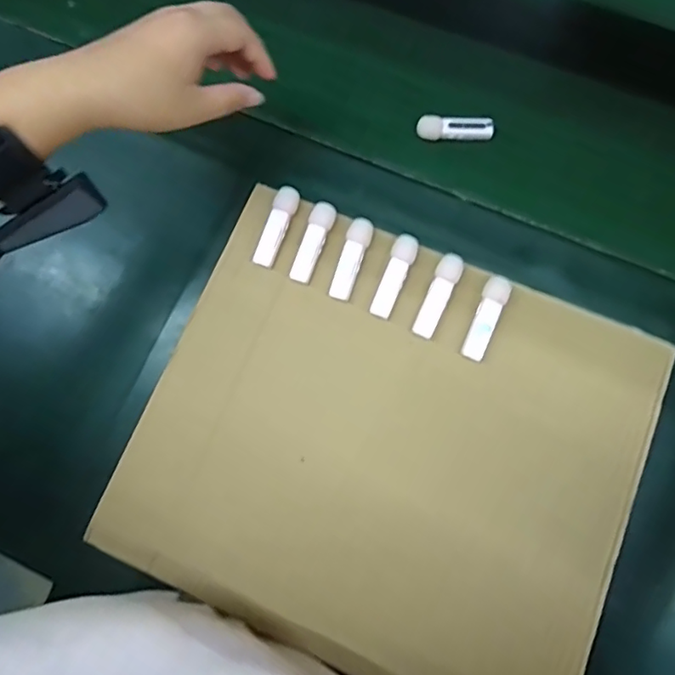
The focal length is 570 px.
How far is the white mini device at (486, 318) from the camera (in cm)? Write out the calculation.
Edges: (502, 277), (467, 358)
Actual size ≈ 6.7 cm
Apparent size = √((502 − 467)² + (358 − 277)²) = 88 px
Distance = focal length × actual size ÷ apparent size = 570 × 6.7 ÷ 88 = 43.4 cm
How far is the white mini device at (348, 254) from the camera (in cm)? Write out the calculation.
Edges: (364, 218), (337, 299)
Actual size ≈ 6.7 cm
Apparent size = √((364 − 337)² + (299 − 218)²) = 85 px
Distance = focal length × actual size ÷ apparent size = 570 × 6.7 ÷ 85 = 44.9 cm
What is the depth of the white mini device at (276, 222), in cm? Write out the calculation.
Edges: (292, 187), (262, 266)
Actual size ≈ 6.8 cm
Apparent size = √((292 − 262)² + (266 − 187)²) = 85 px
Distance = focal length × actual size ÷ apparent size = 570 × 6.8 ÷ 85 = 45.6 cm
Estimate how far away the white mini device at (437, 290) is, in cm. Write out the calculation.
Edges: (456, 254), (418, 335)
Actual size ≈ 6.8 cm
Apparent size = √((456 − 418)² + (335 − 254)²) = 89 px
Distance = focal length × actual size ÷ apparent size = 570 × 6.8 ÷ 89 = 43.6 cm
